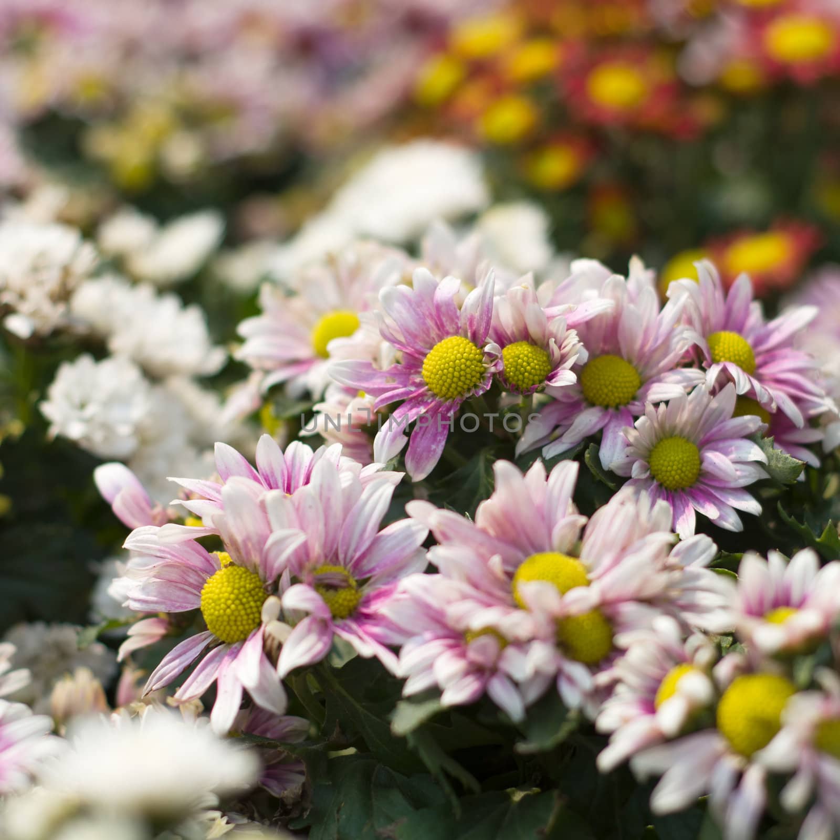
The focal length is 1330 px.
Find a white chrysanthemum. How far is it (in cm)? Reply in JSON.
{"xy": [149, 765], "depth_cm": 24.0}
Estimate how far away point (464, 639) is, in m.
0.278
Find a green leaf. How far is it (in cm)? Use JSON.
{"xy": [547, 725], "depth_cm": 26.7}
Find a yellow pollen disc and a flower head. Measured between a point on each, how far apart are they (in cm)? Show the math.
Yellow pollen disc: pixel (753, 711), depth ≈ 25.5 cm
Flower head: pixel (695, 458), depth ≈ 31.5 cm
Gap in the image plane ≈ 4.7 cm
Depth gap = 31.5 - 25.5 = 6.0 cm
Total distance = √(gap in the image plane² + depth gap²) = √(4.7² + 6.0²) = 7.6 cm
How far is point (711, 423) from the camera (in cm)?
32.0
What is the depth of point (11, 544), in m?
0.415
